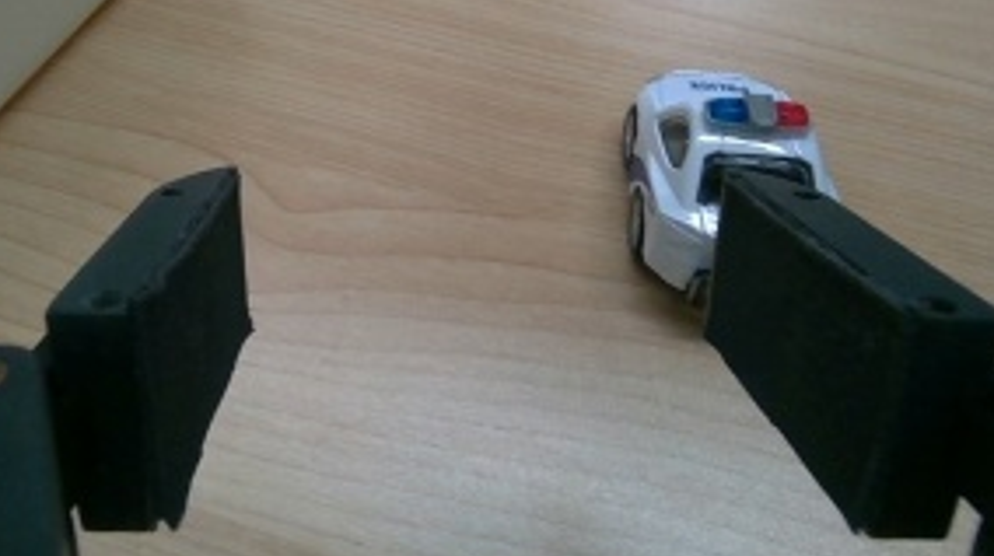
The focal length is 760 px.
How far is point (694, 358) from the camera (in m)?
0.167
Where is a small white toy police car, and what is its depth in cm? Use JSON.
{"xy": [715, 124], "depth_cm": 16.0}
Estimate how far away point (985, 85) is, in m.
0.214
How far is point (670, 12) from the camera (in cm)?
23.7
